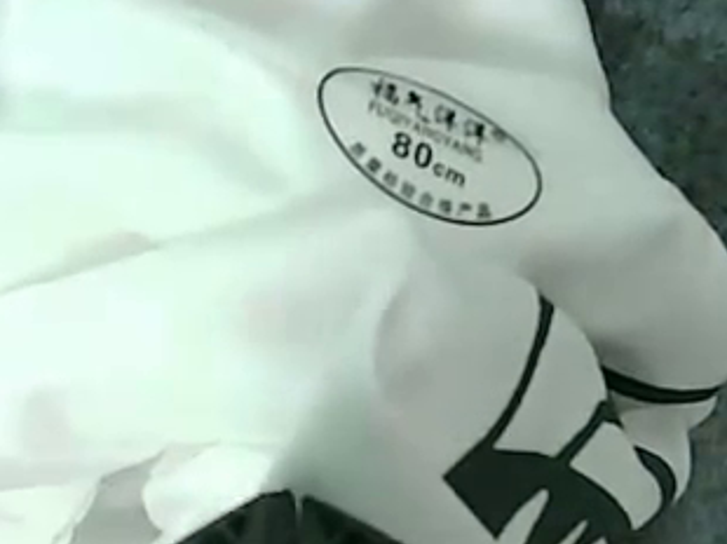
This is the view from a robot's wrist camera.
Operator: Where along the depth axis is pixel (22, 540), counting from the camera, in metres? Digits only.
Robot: 0.164
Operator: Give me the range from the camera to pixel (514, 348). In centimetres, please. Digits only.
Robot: 13.0
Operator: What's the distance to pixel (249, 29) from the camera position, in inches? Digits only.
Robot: 5.7
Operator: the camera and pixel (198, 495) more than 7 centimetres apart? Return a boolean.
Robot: true
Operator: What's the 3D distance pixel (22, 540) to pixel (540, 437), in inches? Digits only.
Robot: 3.3
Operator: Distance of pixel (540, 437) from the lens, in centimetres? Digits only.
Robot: 14.1
